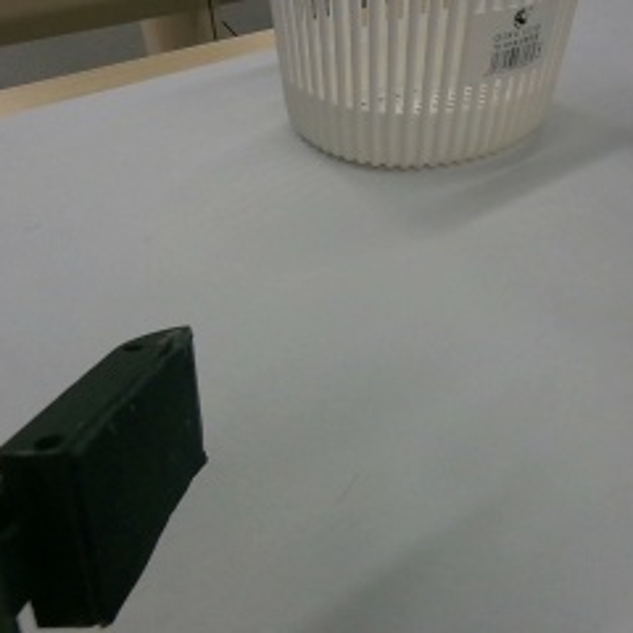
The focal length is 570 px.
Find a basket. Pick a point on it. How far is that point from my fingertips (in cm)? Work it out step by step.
Where the fingertips would meet: at (431, 355), depth ≈ 11.4 cm
Basket: at (418, 77), depth ≈ 25.7 cm
Forward = object depth - fingertip depth = 25.7 - 11.4 = 14.3 cm
Right of the fingertips ≈ 0.6 cm
Down from the fingertips ≈ -11.5 cm
Total distance = √(forward² + right² + down²) = √(14.3² + 0.6² + (-11.5)²) = 18.4 cm
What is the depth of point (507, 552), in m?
0.155
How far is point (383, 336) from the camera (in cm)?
21.1
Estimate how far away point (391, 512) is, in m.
0.162
